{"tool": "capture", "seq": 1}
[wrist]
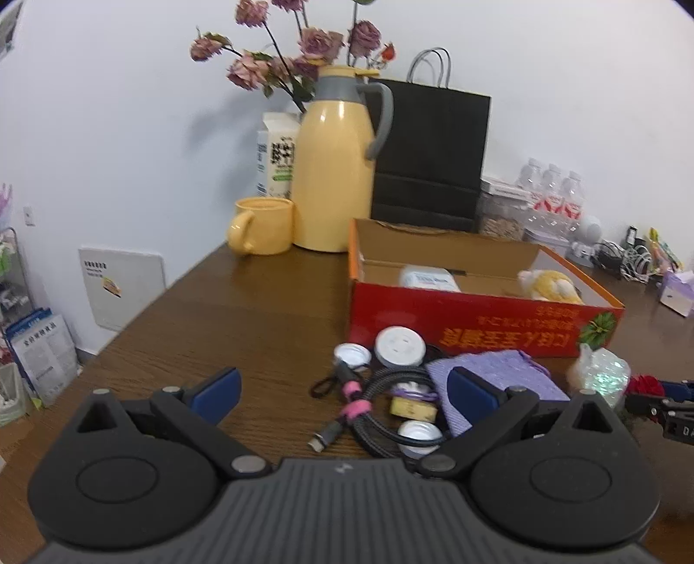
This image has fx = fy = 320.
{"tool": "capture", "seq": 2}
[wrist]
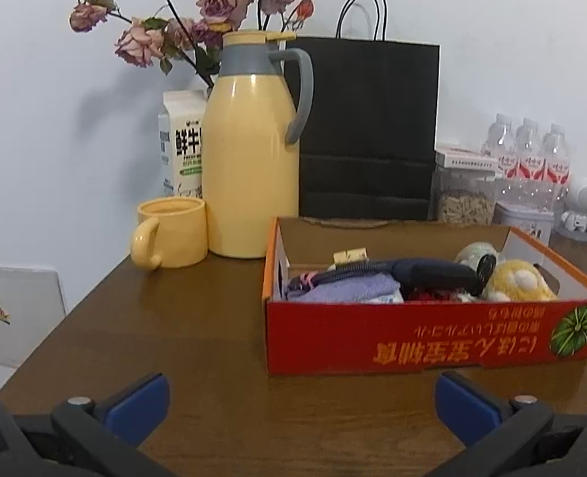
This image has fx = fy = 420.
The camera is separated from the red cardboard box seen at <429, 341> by 0.321 m.
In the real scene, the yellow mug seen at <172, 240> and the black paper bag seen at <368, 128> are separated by 0.359 m, point to point.
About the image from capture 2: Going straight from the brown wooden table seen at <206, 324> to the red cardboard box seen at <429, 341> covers 0.220 m.
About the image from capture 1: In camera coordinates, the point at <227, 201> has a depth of 0.784 m.
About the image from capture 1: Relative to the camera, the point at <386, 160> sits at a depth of 0.610 m.
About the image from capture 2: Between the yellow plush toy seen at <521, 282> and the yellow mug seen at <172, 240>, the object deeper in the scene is the yellow mug.
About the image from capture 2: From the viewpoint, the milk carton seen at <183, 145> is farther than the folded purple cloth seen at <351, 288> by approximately 0.237 m.
